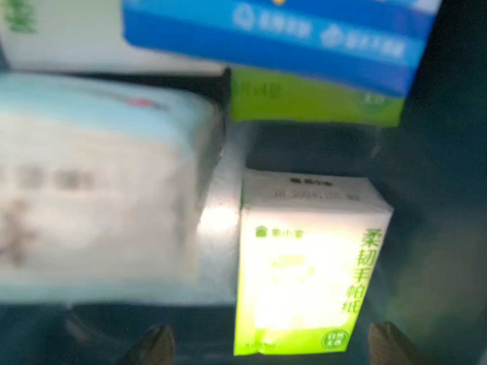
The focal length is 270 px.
Getting the TCP in line with the green tissue packet at column 269, row 95 takes 0 centimetres to the right and 8 centimetres up.
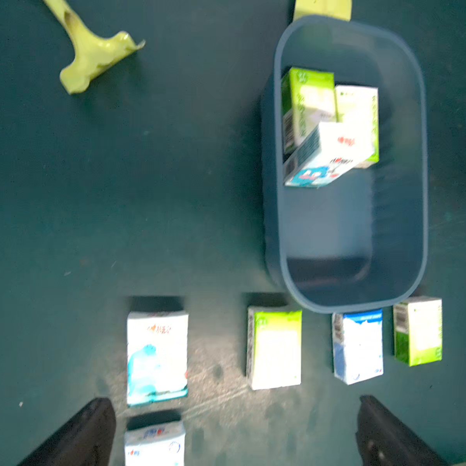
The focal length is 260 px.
Getting the TCP in line with the yellow-green toy trowel at column 99, row 52 takes 12 centimetres to the left and 13 centimetres up.
